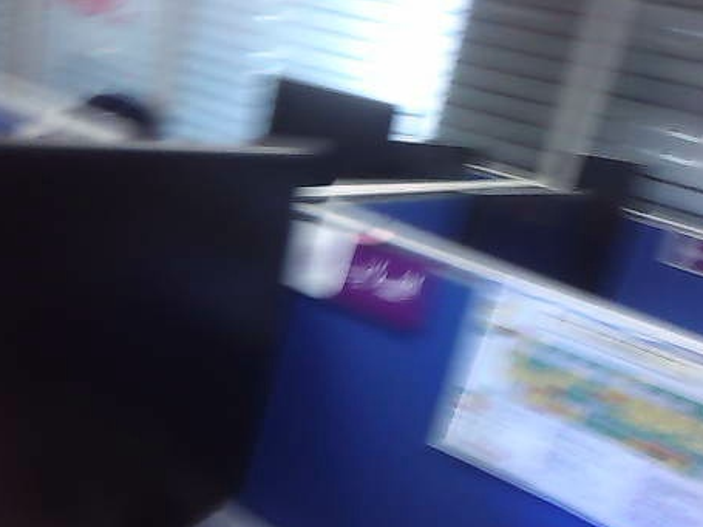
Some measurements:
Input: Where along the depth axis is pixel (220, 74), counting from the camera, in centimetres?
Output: 202.8
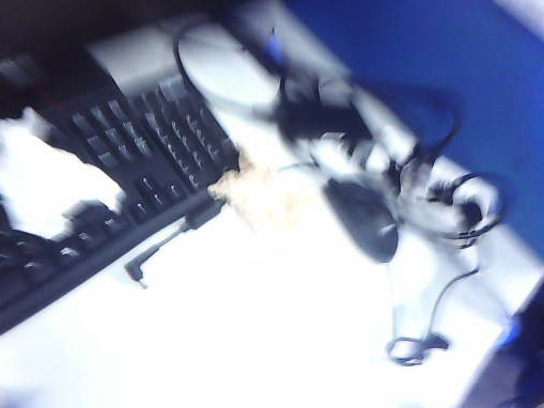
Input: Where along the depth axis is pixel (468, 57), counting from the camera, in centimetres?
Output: 63.6
